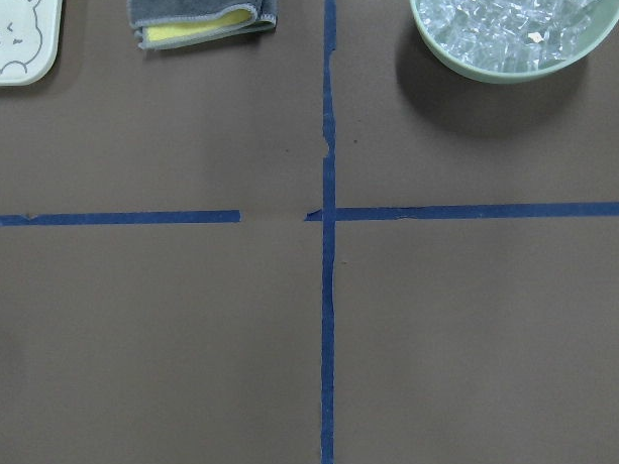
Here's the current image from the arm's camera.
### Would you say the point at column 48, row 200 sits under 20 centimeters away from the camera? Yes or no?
no

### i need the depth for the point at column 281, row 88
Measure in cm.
Somewhere near 37.9 centimeters.

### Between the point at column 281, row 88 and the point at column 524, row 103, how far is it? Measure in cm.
My estimate is 18.7 centimeters.

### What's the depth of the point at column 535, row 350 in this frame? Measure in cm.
About 33.5 centimeters from the camera.

